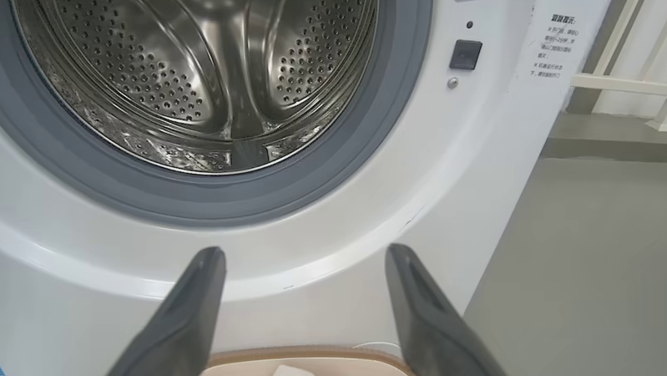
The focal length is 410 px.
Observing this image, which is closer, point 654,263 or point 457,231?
point 457,231

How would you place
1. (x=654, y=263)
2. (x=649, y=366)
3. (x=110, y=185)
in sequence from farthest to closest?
(x=654, y=263), (x=649, y=366), (x=110, y=185)

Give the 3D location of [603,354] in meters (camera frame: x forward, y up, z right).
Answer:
(0.727, -0.299, 0.485)

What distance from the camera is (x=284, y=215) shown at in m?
0.399

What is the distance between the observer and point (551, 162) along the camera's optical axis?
4.441 ft

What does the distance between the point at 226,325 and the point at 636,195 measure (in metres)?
1.358

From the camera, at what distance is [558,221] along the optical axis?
1.079 meters

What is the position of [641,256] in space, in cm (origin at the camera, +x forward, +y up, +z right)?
(103.8, -17.4, 77.1)

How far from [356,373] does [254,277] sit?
0.605 feet

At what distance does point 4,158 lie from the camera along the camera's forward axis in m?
0.293

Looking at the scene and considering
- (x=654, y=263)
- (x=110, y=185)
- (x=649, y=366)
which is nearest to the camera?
(x=110, y=185)

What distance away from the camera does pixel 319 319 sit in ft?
1.495

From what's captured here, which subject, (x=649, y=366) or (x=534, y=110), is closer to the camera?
(x=534, y=110)

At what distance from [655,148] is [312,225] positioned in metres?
1.580

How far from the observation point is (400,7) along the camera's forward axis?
314mm

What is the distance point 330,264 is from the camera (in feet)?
1.386

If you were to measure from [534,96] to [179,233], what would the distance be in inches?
13.21

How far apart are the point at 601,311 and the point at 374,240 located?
26.52 inches

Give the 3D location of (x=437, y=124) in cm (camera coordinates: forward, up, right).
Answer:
(36.6, 5.5, 9.0)

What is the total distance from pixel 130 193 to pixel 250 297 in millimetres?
159

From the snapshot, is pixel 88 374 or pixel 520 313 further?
pixel 520 313

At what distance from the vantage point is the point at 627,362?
72.7 centimetres

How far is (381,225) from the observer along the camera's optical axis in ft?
1.359
